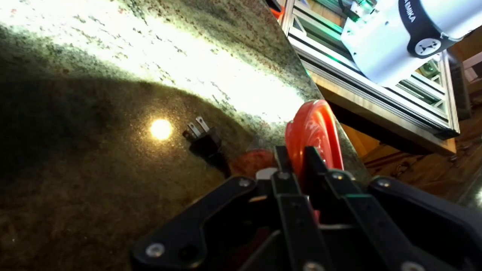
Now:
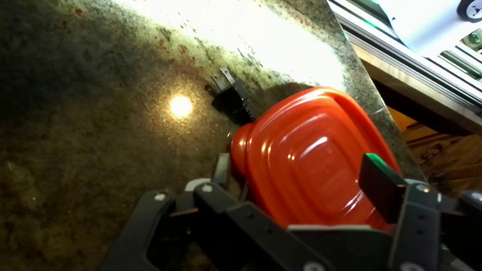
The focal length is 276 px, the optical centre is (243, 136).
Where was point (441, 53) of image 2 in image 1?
[399, 82]
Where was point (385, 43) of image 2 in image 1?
[348, 76]
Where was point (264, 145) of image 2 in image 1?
hidden
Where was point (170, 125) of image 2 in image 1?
[152, 172]
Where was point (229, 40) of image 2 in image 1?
[204, 88]
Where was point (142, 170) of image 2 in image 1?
[127, 216]
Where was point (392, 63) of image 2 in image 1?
[357, 93]
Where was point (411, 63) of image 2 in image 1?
[373, 92]
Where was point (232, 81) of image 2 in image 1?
[206, 129]
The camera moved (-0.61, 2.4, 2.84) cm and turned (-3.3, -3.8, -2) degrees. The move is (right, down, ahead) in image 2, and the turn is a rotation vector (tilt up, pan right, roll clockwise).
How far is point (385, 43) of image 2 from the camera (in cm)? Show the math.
In image 1: (348, 76)
Lens distortion: small
Corrected for the turn = (348, 76) rotated by (3.3, 3.8, 2) degrees = (374, 61)
Parallax in y = 61 - 43 = 18 px
Pixels from centre = 61 - 136 = -75 px
Depth = (focal length × move down - pixels from centre × move ahead) / parallax = (276 × 2.4 - (-75) × 2.84) / 18 = (662.4 - (-213)) / 18 = 875.4 / 18 = 48.6 cm
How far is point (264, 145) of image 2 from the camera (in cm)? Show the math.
In image 1: hidden, so can't triangulate
Depth ≈ 23.3 cm
